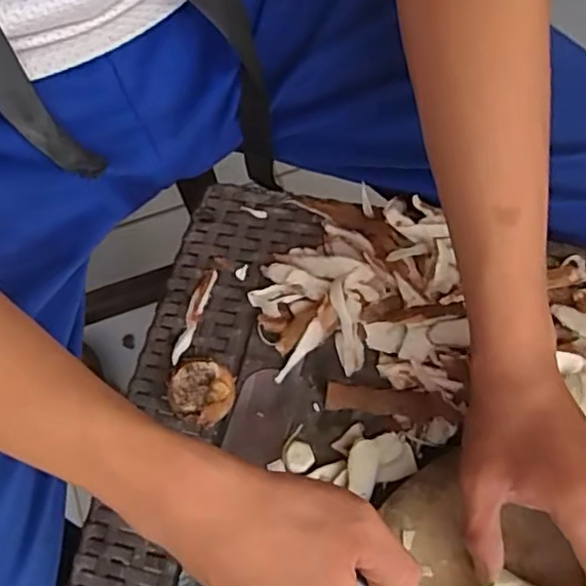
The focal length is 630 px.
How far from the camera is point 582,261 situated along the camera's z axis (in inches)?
16.74

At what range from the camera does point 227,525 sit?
24.6 centimetres

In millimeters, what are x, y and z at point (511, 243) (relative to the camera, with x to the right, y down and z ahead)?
(109, -23, 317)

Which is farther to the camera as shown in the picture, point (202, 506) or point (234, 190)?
point (234, 190)

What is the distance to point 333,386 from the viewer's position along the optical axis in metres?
0.397

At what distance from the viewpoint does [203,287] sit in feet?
1.385

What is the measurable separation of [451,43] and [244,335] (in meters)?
0.209

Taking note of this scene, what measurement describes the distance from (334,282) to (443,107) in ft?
0.444

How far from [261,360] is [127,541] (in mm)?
137

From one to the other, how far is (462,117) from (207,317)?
0.201 meters

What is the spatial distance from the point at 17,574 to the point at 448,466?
0.807 feet

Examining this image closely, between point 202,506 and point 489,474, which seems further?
point 489,474

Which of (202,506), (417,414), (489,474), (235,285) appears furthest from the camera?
(235,285)

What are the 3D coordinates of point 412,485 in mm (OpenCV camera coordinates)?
(70, 115, 362)

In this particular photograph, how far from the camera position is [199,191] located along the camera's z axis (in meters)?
0.652

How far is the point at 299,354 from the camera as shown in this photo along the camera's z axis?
40.2 cm

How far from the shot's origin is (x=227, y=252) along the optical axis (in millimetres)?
435

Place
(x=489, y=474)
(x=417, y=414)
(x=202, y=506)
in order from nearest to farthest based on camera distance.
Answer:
(x=202, y=506)
(x=489, y=474)
(x=417, y=414)

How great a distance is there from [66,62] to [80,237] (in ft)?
0.343

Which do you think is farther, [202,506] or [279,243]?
[279,243]

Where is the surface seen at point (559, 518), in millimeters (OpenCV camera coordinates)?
(130, 111, 298)

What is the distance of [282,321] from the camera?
406 mm

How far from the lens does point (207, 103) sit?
39.2 cm
